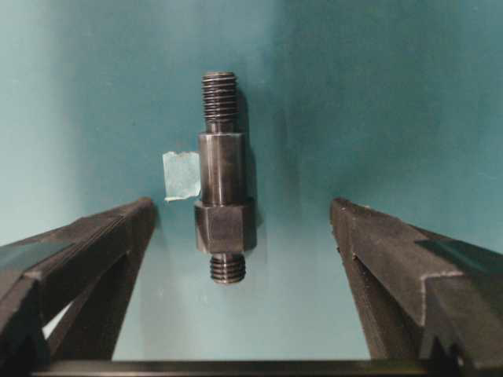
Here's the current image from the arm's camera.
measured distance the pale tape square at (181, 173) to the spot at pixel (344, 159) - 5.2 cm
dist the spot at pixel (56, 59) to the shaft at (222, 177) - 6.1 cm
the pale tape square at (181, 173) z distance from camera - 16.1 cm
far object the shaft at (222, 177) vs the spot at pixel (170, 266) - The spot at pixel (170, 266)
the spot at pixel (203, 213) z-depth - 14.7 cm
the spot at pixel (183, 278) observed depth - 17.1 cm
range to the spot at pixel (344, 159) - 16.4 cm
